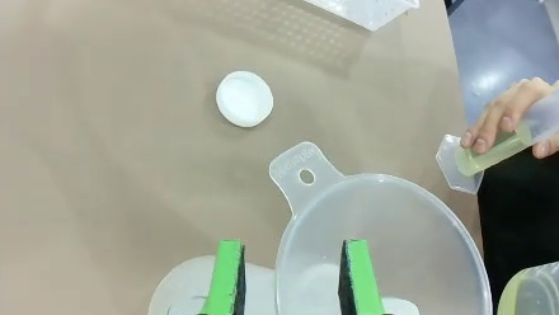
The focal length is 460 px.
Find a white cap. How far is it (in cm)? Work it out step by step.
Location: (243, 93)
Edge pixels: (224, 79), (264, 118)
Span in pixels = √((264 - 224)² + (118 - 79)²) = 56 px
True span ≈ 5.2 cm
Depth = focal length · true span / span in pixels = 460 · 5.2 / 56 = 42.7 cm
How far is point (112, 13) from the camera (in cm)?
39.6
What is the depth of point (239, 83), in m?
0.428
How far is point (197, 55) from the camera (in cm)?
42.4
